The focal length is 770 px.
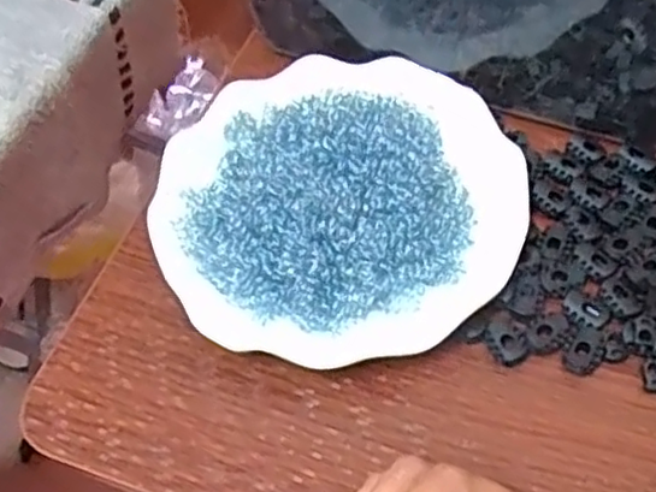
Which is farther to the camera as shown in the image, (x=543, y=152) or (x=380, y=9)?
(x=380, y=9)

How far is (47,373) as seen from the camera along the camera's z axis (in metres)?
0.376

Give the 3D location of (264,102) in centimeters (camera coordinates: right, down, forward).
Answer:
(-3.5, -7.8, 42.5)

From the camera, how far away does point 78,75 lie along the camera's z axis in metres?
0.541

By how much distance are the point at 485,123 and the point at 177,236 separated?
0.562ft

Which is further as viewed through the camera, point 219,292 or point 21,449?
point 21,449

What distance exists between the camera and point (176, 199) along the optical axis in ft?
1.280

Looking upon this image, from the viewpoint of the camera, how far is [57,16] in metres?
0.547

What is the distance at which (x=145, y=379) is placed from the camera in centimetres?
36.9

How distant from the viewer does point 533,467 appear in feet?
1.107

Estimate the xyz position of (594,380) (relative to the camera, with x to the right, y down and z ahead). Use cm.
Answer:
(12.3, 6.2, 34.9)

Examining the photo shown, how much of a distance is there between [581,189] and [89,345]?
0.859 ft

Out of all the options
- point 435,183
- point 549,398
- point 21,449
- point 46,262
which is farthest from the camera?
point 21,449

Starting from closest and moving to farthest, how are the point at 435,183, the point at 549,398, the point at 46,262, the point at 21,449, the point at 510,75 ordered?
1. the point at 549,398
2. the point at 435,183
3. the point at 510,75
4. the point at 46,262
5. the point at 21,449

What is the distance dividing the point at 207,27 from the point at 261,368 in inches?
16.55

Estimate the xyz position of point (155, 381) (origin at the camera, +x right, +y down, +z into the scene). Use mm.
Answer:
(-82, 65, 369)

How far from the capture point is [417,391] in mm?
357

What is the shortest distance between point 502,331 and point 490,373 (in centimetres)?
2.1

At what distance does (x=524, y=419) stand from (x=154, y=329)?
0.600 ft

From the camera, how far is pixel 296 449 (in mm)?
348

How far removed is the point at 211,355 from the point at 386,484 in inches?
4.58

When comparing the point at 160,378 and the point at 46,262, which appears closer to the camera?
the point at 160,378

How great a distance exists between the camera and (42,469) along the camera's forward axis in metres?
0.871
